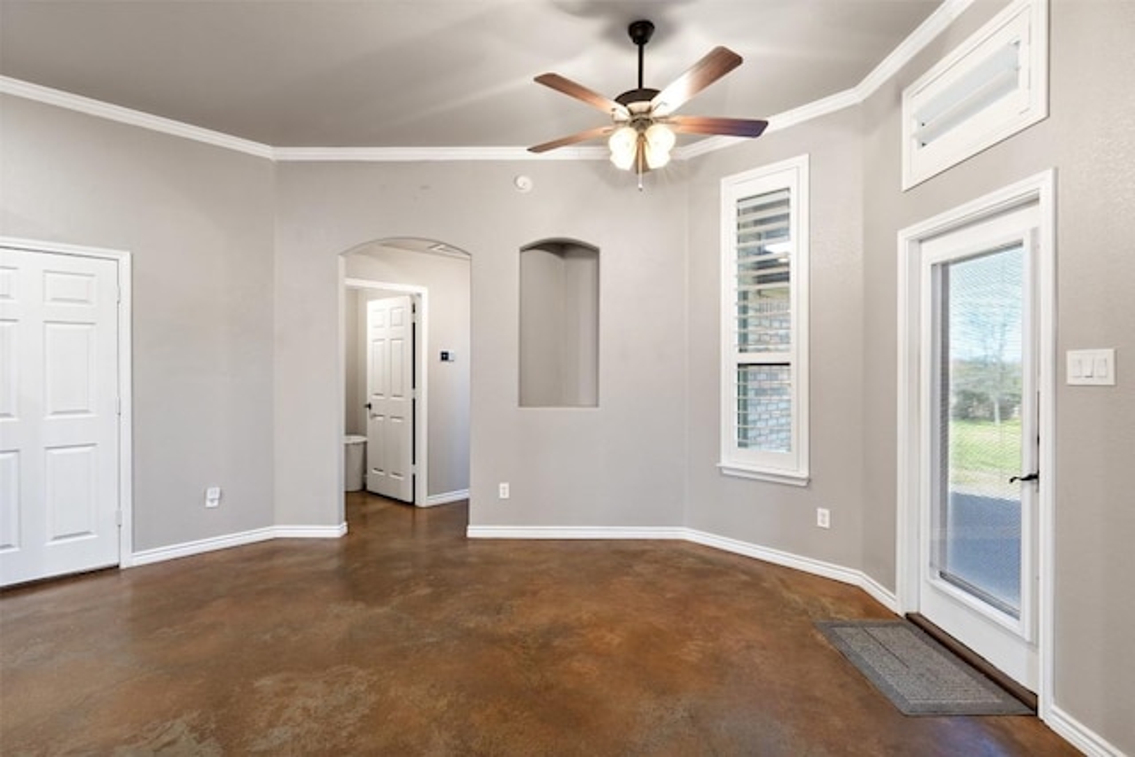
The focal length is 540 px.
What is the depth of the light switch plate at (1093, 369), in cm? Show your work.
Endpoints: (1066, 366), (1115, 366)
Physical span ≈ 17.0 cm
Span in the image = 1115 - 1066 = 49 px
Depth = focal length × physical span / span in the image = 540 × 17.0 / 49 = 187.3 cm
